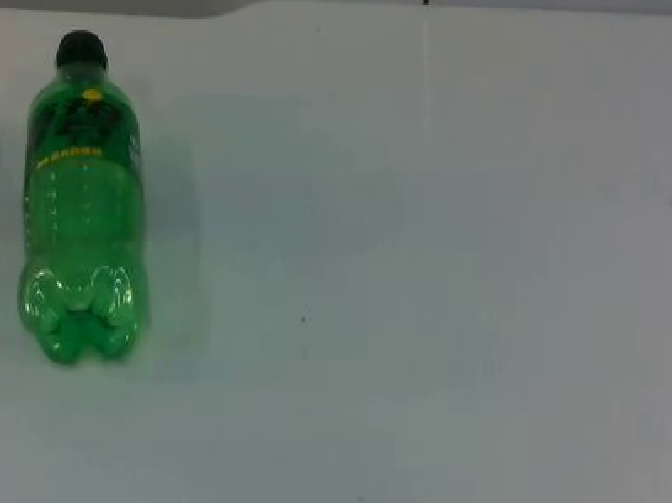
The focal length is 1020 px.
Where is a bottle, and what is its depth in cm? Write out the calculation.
Pixel: (83, 276)
Endpoints: (24, 197), (142, 197)
Size in the image = 142 - 24 = 118 px
Real size: about 6.0 cm
Distance from the camera = focal length * real size / size in the image = 1020 * 6.0 / 118 = 51.9 cm
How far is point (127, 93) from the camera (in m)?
0.667
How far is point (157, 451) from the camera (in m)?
0.478
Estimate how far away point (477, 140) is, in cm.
63.0
